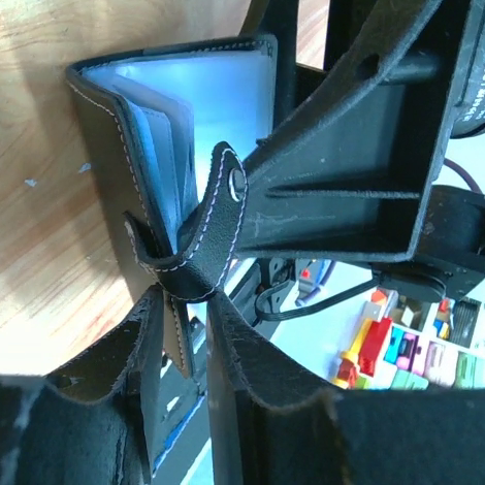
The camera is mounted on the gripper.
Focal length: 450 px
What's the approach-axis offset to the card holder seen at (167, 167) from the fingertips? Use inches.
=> Approximately 0.6 in
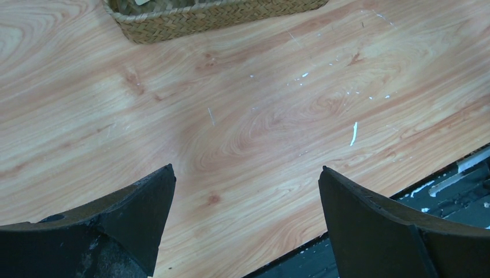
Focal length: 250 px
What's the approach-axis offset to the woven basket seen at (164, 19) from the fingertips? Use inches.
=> Approximately 6.3 in
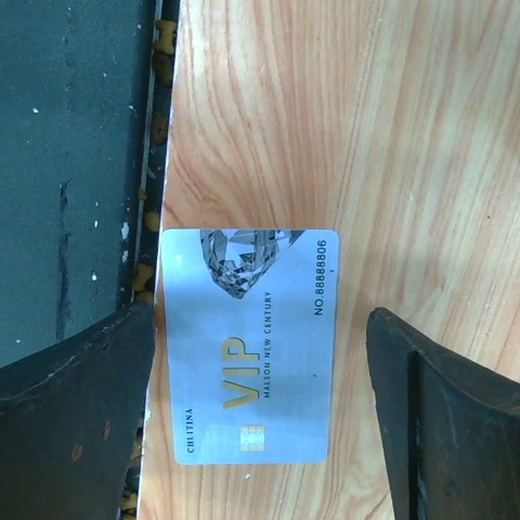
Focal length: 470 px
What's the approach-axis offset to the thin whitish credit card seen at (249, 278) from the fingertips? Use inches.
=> Approximately 0.2 in
